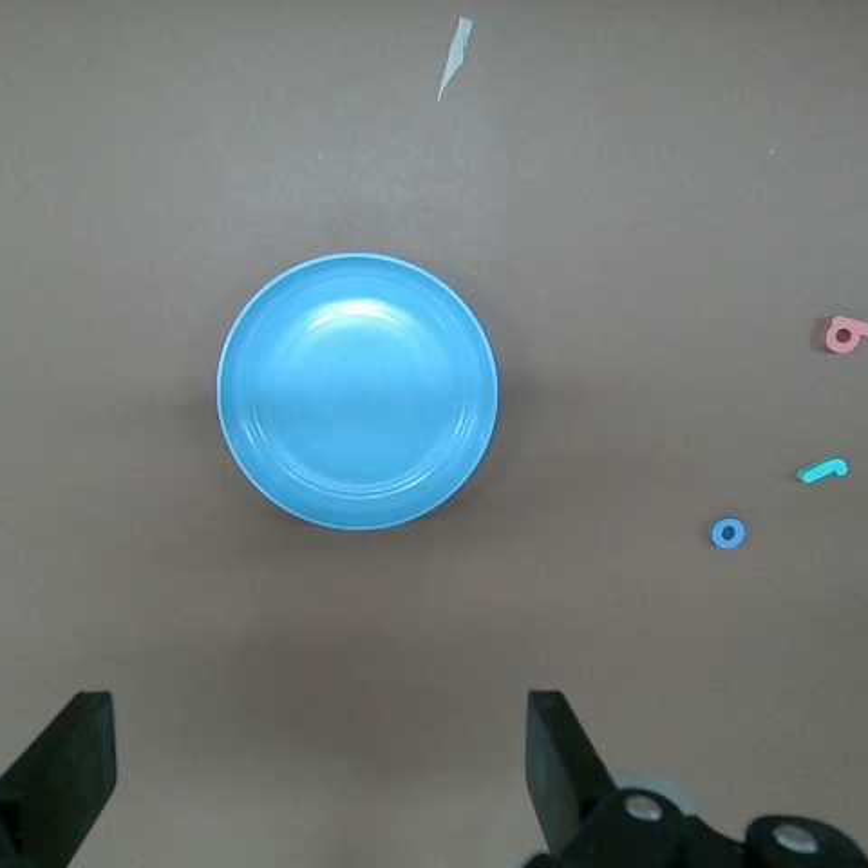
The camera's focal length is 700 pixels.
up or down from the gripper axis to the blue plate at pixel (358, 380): Up.
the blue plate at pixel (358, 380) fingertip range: 36.3 centimetres.
